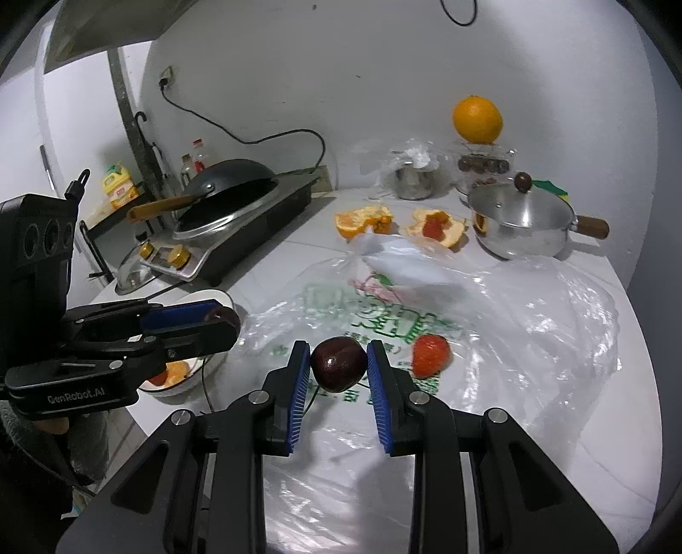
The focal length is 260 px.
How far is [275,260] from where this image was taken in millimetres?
457

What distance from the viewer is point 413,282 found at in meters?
0.229

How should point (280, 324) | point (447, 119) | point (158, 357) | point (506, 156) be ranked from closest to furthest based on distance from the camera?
point (158, 357) → point (280, 324) → point (506, 156) → point (447, 119)

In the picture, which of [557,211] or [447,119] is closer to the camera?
[557,211]

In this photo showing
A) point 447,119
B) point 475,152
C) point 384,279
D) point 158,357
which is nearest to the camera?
point 158,357

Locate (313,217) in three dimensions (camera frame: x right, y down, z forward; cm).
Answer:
(-5.4, -13.7, 57.6)

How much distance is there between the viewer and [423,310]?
25.5 cm

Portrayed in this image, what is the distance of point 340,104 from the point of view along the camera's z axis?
55.1 cm

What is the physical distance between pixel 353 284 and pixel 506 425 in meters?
0.223

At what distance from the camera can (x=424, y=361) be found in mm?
208

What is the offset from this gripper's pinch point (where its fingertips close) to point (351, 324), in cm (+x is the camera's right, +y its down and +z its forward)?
(1.5, 1.5, 16.1)

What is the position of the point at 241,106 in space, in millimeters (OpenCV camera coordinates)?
(-299, -535, 646)

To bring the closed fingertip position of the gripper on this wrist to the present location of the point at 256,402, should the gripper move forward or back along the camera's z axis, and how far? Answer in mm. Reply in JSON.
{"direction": "back", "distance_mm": 54}

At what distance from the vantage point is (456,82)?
0.407m

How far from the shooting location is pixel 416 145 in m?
0.458

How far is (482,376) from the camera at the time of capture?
7.05 inches

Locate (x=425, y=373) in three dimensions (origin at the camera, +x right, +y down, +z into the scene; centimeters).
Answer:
(7.7, 8.3, 20.8)

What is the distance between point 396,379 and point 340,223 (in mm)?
347

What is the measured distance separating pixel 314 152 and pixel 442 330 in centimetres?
60.6

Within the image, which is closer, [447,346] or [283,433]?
[283,433]

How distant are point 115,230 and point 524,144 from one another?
160.1cm

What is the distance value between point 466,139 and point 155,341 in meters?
0.516

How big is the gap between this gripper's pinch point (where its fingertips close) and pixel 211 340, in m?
0.071

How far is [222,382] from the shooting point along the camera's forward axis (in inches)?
10.10

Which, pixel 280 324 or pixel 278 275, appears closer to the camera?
pixel 280 324

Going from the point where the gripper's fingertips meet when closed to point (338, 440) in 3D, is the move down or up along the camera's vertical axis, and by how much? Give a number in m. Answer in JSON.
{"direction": "down", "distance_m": 0.097}

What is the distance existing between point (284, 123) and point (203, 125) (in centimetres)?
35.8
